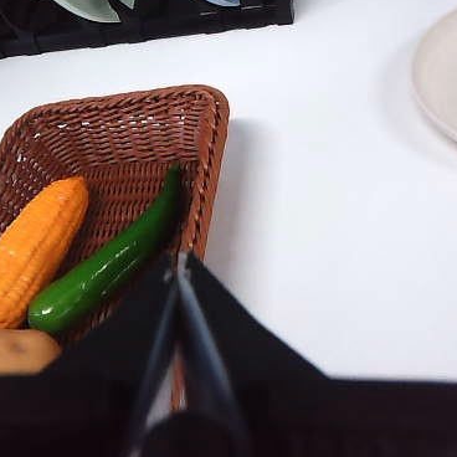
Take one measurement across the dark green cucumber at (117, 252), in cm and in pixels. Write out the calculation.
True size ≈ 13.5 cm
Endpoints: (40, 328), (180, 193)
Size in pixels = √((180 - 40)² + (328 - 193)²) = 194 px
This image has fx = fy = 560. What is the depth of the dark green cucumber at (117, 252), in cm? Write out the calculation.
Depth = focal length · true size / size in pixels = 560 · 13.5 / 194 = 39.0 cm
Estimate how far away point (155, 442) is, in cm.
8.7
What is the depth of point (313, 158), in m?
0.444
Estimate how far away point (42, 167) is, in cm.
48.5
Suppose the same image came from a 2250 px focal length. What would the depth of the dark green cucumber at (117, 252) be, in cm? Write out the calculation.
Depth = focal length · true size / size in pixels = 2250 · 13.5 / 194 = 156.6 cm
